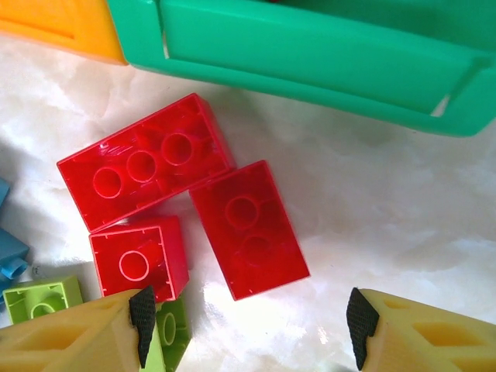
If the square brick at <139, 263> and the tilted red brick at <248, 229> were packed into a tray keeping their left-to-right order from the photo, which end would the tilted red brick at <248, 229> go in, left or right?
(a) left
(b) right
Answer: b
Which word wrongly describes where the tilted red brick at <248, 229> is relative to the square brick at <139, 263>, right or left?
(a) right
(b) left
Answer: b
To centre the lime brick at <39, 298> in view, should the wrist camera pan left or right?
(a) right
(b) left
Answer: b
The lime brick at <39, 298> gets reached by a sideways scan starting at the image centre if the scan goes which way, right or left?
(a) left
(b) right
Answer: a
